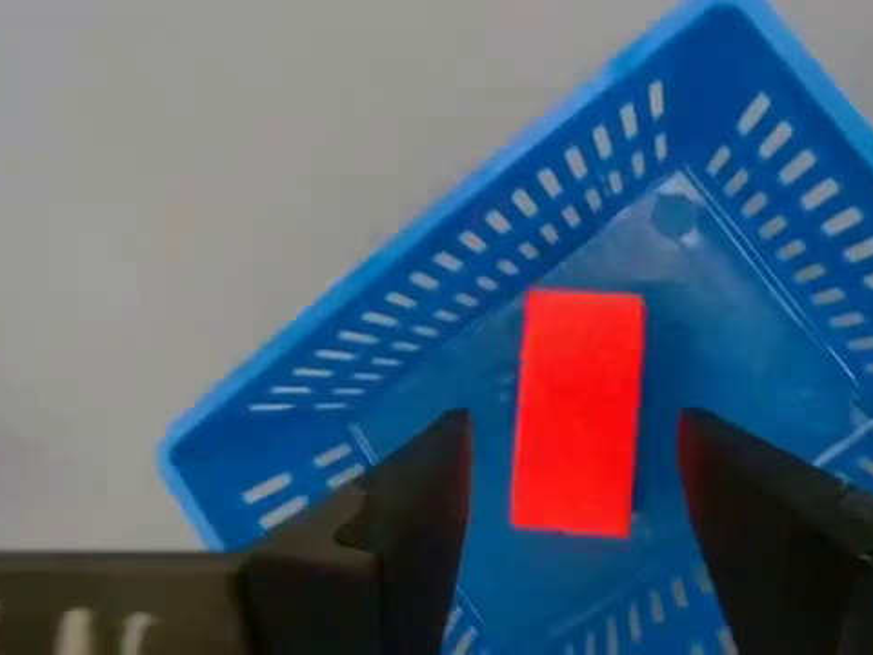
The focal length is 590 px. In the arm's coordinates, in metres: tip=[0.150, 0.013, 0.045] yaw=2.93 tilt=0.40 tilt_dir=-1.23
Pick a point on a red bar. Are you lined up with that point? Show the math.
Red bar: at (577, 413)
Going straight down, the gripper lands at: (587, 407)
Offset right in the image ~ -0.003 m
Offset up in the image ~ -0.002 m
Image right, in the arm's axes = (cos(yaw), sin(yaw)) = (cos(2.93), sin(2.93)) = (-0.978, 0.210)
Image up, in the arm's axes = (-sin(yaw), cos(yaw)) = (-0.210, -0.978)
Move = offset right * image right + offset up * image up = -0.003 * (-0.978, 0.210) + (-0.002) * (-0.210, -0.978) = (0.003, 0.001) m
Target = tip + move = (0.150, 0.013) + (0.003, 0.001) = (0.153, 0.014) m
Length of the move = sqrt(0.003**2 + 0.001**2) = 0.003 m
Lined up (within 0.02 m)? 0.003 < 0.02, so yes
